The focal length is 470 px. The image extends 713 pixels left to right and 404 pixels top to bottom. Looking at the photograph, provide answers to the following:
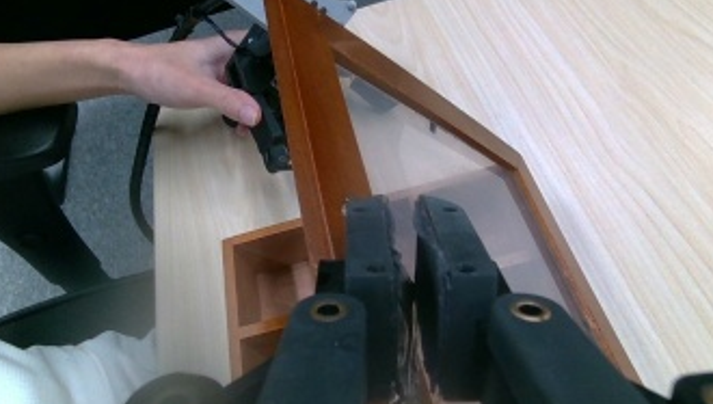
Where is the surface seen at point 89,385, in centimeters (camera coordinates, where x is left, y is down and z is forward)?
(22.5, 15.5, 39.3)

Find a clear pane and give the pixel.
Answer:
[444, 180]

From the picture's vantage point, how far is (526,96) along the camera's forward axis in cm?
40.3

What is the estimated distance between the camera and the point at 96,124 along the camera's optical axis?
56.63 inches

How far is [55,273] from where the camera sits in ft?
1.755

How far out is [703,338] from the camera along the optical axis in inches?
11.08

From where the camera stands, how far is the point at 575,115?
38.4 centimetres

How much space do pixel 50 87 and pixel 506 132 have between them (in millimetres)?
362

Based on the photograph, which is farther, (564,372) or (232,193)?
(232,193)

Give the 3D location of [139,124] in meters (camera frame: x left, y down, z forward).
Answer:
(0.649, -0.233, 1.409)

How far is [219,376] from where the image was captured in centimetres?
31.5

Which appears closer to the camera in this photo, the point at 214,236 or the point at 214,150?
the point at 214,236

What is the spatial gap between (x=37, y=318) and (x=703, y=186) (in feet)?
2.107

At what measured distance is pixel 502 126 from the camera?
39.0cm

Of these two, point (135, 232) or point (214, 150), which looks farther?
point (135, 232)

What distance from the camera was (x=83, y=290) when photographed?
0.524m

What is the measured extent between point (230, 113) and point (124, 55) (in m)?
0.098

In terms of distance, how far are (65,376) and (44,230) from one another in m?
0.163
